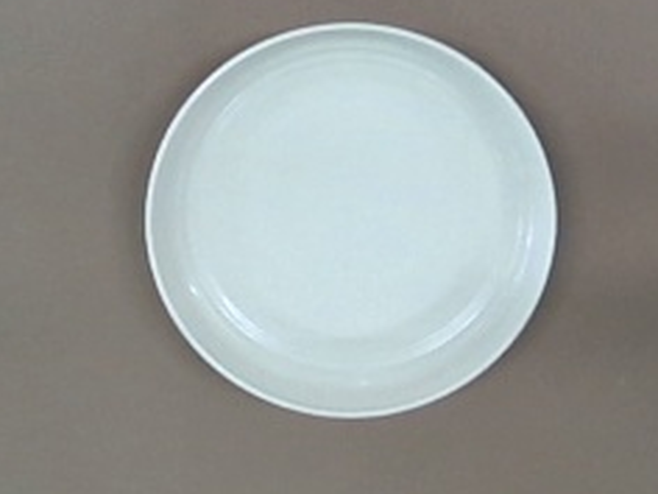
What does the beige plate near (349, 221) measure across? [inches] 7.9 in
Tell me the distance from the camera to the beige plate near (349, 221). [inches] 21.4 in
